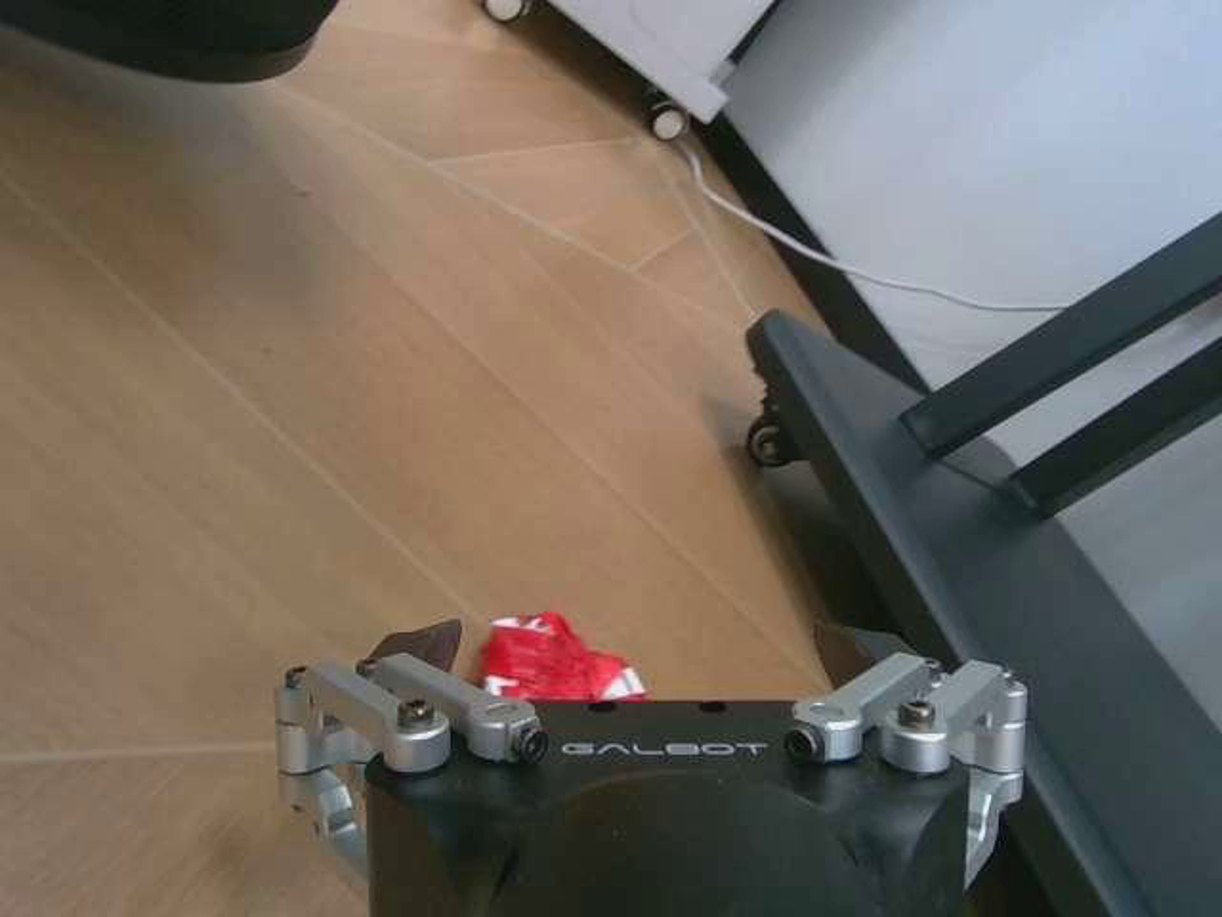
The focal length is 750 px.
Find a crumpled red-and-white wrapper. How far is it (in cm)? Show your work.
Position in the image: (556, 661)
Opposite edges: (482, 657), (621, 657)
Apparent size = 621 - 482 = 139 px
Real size ≈ 5.4 cm
Depth = focal length × real size / apparent size = 750 × 5.4 / 139 = 29.1 cm
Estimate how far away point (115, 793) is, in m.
0.179
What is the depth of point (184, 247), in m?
0.307
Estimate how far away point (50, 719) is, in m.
0.180
